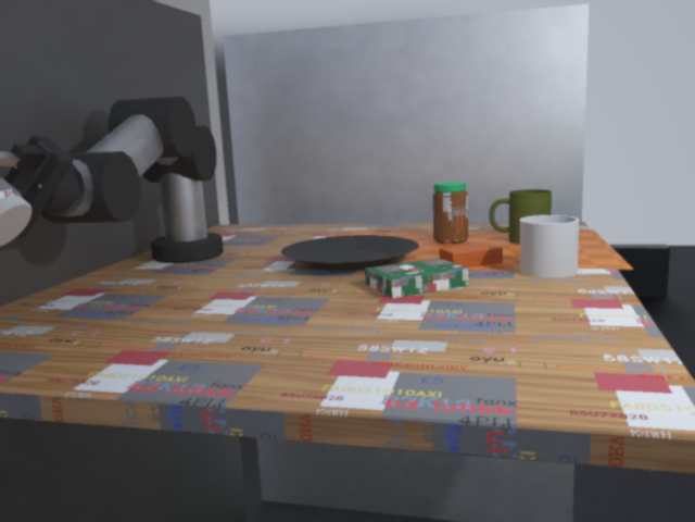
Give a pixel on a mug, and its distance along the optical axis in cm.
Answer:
(521,209), 115.1 cm

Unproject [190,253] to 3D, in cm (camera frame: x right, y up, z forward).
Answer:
(-28.2, 1.3, 114.5)

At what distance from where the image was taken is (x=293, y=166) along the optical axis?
1682 mm

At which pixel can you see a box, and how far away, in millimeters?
(416,277), 863 millimeters

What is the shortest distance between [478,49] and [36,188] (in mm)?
1088

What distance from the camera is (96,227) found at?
111.9 cm

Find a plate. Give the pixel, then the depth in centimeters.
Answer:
(350,251), 115.4 centimeters

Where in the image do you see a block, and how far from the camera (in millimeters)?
[472, 255], 1008 millimeters

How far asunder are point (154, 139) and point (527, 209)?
25.70 inches

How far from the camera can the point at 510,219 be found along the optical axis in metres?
1.177

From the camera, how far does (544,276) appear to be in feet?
3.023

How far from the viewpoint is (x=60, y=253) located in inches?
40.57

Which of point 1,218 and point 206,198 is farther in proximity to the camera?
point 206,198

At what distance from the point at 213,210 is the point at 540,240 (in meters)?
0.892

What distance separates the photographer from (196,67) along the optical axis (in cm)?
147.0

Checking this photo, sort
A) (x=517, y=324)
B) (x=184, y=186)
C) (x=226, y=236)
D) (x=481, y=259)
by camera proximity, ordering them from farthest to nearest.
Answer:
(x=226, y=236) > (x=184, y=186) > (x=481, y=259) > (x=517, y=324)

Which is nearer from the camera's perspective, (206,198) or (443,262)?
(443,262)

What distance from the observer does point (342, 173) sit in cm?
165.3

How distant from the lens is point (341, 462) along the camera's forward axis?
1841mm

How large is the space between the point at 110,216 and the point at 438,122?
0.922 meters

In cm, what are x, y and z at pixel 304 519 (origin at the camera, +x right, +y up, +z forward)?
(-12.4, -74.4, 183.4)
